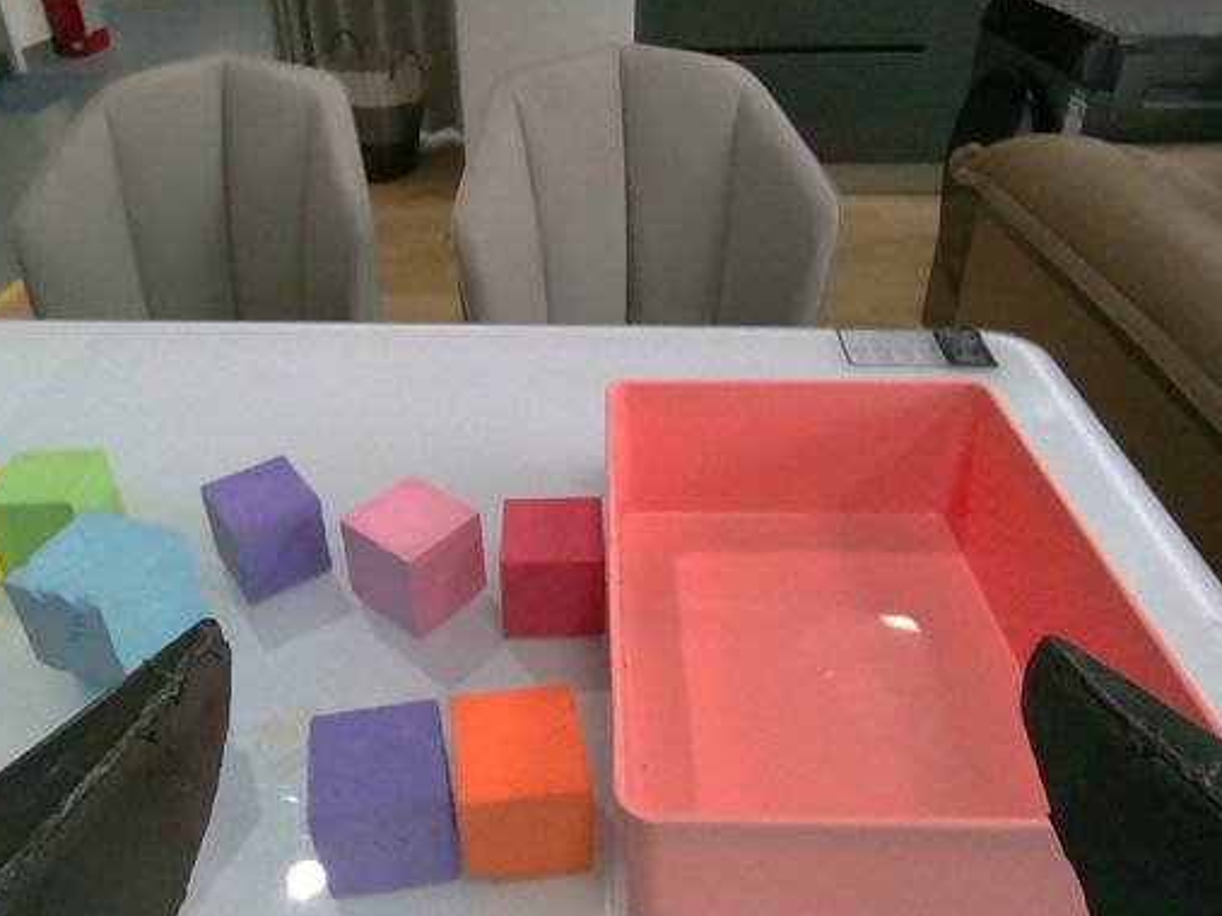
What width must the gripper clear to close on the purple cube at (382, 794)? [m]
0.061 m.
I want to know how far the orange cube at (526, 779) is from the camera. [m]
0.416 m.
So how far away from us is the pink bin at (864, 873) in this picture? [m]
0.370 m.
